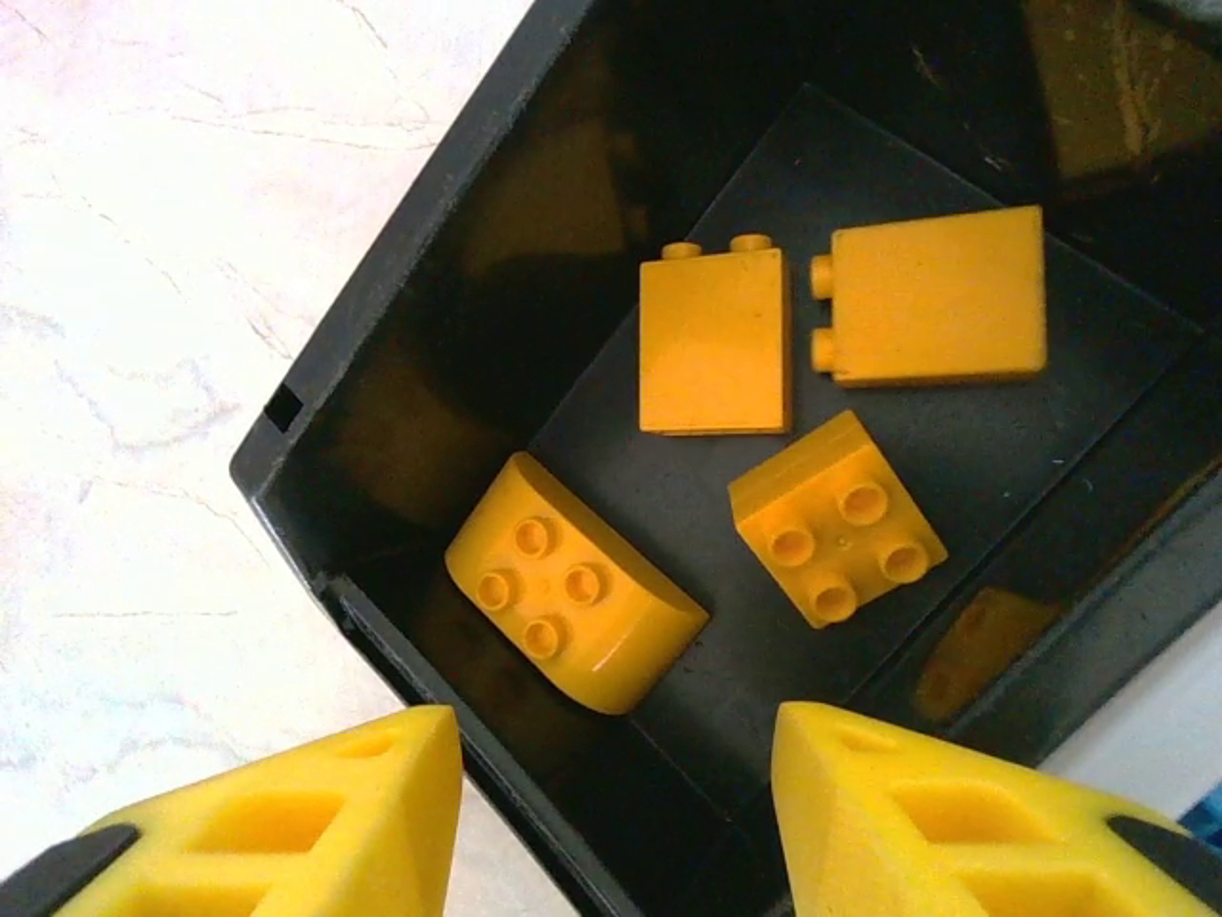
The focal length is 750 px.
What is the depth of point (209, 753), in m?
0.25
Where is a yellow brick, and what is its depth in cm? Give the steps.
Position in the image: (825, 514)
Edges: (782, 451), (878, 594)
Apparent size = sqrt((878 - 782)^2 + (594 - 451)^2) = 172 px
True size: about 3.4 cm
Distance from the camera = focal length * true size / apparent size = 750 * 3.4 / 172 = 14.8 cm
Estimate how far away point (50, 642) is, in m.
0.29
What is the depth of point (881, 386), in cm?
15.6
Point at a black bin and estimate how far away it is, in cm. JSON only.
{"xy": [638, 125], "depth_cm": 13.5}
